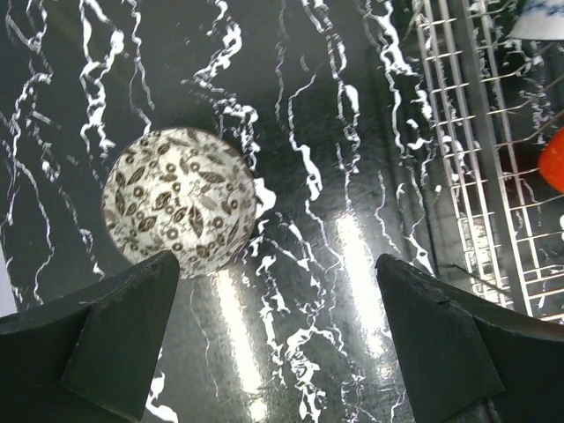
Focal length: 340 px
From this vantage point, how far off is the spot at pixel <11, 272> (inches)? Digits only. 12.0
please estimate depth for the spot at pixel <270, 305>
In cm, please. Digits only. 32.2
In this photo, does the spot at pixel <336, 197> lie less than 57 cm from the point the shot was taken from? yes
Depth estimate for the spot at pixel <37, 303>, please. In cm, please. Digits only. 30.7
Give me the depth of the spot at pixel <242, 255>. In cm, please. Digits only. 32.0
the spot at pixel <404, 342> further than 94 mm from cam yes
